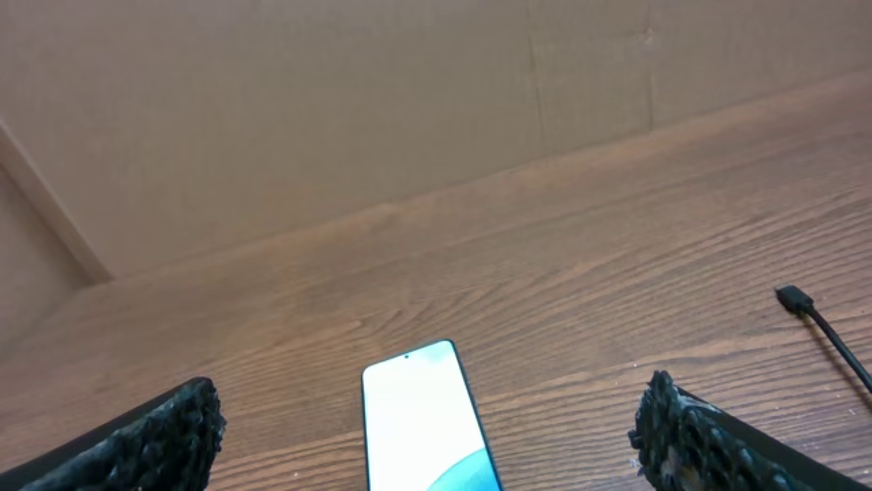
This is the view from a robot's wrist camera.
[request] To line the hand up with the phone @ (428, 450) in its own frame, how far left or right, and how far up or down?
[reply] Left: 0.5cm, down: 15.6cm
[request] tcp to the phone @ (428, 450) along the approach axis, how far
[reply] Roughly 11.4cm
